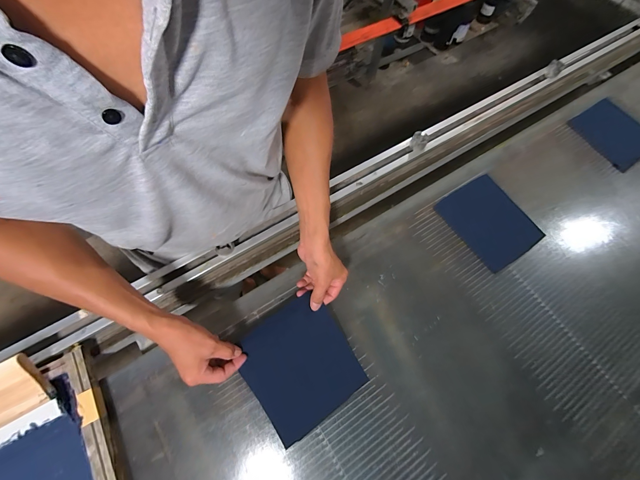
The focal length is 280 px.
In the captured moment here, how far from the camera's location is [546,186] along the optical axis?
26.80 inches

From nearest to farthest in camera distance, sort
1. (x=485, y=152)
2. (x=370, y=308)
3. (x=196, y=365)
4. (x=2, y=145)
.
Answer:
1. (x=2, y=145)
2. (x=196, y=365)
3. (x=370, y=308)
4. (x=485, y=152)

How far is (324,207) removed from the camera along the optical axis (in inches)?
17.95

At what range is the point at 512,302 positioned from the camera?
57.6 centimetres

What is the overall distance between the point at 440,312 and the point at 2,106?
0.62 metres

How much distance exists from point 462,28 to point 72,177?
6.735 ft

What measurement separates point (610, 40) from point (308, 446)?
1.32m

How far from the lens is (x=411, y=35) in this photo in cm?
170.9

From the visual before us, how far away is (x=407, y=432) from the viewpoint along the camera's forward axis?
47.6 centimetres

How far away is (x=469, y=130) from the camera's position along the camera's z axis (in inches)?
28.32

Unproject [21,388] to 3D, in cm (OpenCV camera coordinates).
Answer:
(-43.9, 21.9, 41.0)

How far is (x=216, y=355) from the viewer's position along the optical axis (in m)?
0.42

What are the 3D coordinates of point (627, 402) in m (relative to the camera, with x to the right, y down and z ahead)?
(0.565, 0.299, 0.511)

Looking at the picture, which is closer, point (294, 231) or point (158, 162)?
point (158, 162)

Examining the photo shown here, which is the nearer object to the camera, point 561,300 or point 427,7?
point 561,300

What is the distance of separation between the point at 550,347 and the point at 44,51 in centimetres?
77.8

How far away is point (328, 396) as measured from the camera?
0.49 meters

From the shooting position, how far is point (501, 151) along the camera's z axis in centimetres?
70.2

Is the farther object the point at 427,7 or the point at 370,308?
the point at 427,7

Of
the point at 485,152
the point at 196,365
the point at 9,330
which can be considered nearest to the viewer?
the point at 196,365

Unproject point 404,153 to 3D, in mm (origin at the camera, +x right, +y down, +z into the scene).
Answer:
(202, -208, 669)

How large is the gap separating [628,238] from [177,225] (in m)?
0.95

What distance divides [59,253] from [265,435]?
405 millimetres
